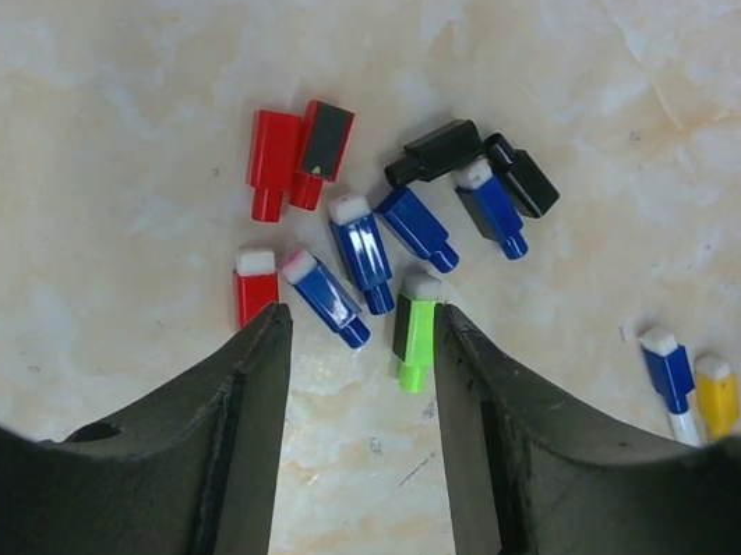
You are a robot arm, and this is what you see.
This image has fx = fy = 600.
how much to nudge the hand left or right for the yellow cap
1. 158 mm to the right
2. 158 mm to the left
1
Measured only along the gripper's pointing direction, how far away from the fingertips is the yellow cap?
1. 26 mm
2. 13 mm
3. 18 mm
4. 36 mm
4
